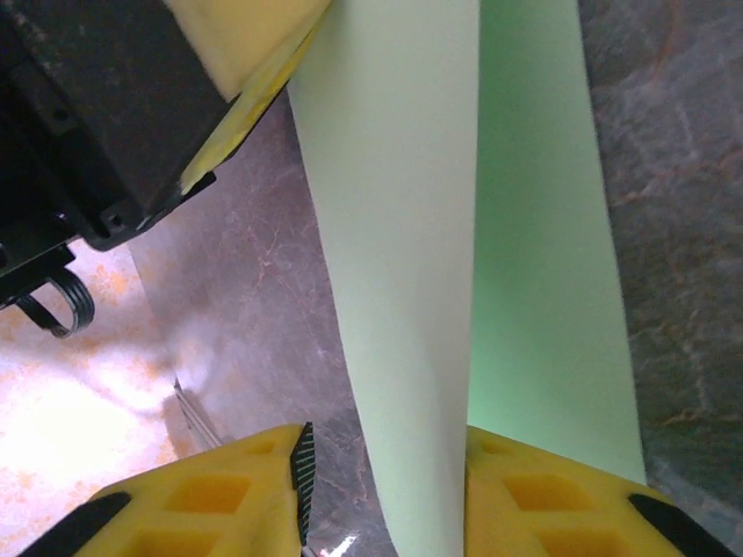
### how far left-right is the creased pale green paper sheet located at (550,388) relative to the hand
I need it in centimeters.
right 3.8 cm

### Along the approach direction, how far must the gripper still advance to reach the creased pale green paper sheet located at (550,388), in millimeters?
10 mm

